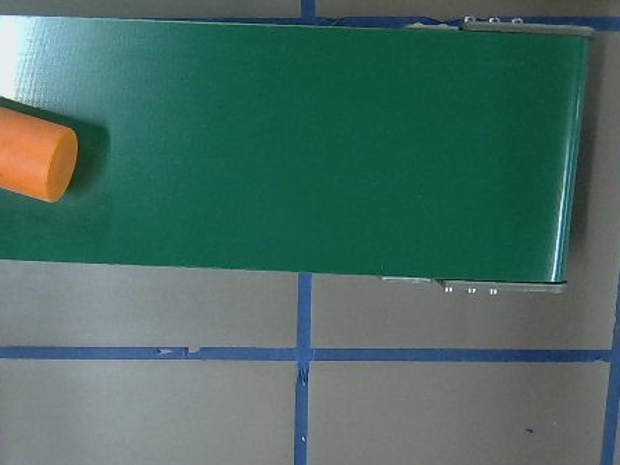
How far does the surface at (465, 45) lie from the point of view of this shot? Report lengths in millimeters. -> 395
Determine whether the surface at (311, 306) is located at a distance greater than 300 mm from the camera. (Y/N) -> Y
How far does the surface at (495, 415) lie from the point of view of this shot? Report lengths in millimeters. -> 497
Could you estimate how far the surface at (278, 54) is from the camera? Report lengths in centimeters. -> 39.3
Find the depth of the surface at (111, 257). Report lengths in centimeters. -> 40.1
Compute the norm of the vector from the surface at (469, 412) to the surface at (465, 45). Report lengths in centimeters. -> 27.1
